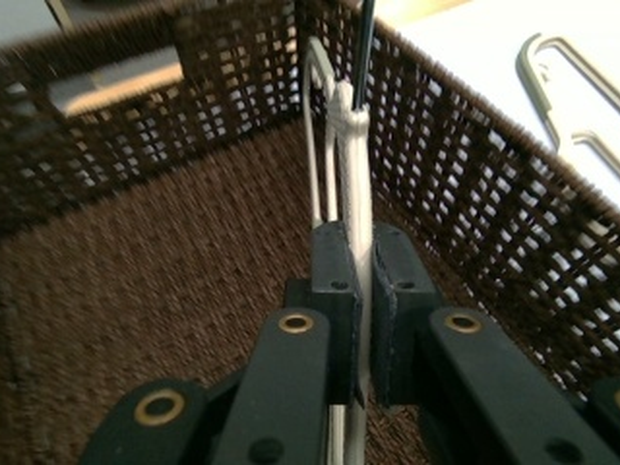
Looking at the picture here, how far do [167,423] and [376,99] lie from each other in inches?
9.40

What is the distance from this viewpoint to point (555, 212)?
174mm

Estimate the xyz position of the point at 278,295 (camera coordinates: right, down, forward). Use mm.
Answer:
(-20, 40, 265)

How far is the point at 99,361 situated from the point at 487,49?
433 millimetres

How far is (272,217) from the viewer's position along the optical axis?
297mm

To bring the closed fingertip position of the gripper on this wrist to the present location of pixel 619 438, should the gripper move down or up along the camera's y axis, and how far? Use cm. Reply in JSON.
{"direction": "down", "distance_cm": 1.9}

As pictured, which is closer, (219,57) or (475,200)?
(475,200)

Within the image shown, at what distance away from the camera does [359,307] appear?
3.37 inches

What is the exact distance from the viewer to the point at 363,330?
0.301 feet

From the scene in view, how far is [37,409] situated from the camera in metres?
0.23

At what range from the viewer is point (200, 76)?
0.941ft

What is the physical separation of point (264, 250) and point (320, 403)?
0.758ft

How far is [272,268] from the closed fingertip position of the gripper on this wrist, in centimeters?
16.7

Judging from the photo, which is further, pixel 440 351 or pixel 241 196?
pixel 241 196

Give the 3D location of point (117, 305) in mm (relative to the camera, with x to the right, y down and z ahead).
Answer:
(-121, 45, 263)

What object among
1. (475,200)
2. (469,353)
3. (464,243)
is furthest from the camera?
(464,243)

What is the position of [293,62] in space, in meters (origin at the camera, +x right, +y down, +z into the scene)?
(-0.013, -0.129, 0.320)

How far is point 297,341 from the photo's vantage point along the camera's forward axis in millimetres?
67

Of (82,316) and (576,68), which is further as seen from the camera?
(576,68)

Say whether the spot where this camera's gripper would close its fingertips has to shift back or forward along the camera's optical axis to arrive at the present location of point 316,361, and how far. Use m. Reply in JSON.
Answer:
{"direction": "back", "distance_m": 0.051}

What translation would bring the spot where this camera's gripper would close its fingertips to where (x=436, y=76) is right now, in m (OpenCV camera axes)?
(0.051, -0.083, 0.089)

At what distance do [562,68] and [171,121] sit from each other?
1.199 ft

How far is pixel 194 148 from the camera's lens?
0.32 metres

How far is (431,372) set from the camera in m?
0.07

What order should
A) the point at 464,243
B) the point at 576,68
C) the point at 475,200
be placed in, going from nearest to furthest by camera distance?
the point at 475,200
the point at 464,243
the point at 576,68

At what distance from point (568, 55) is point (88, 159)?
0.44m

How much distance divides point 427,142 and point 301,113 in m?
0.14
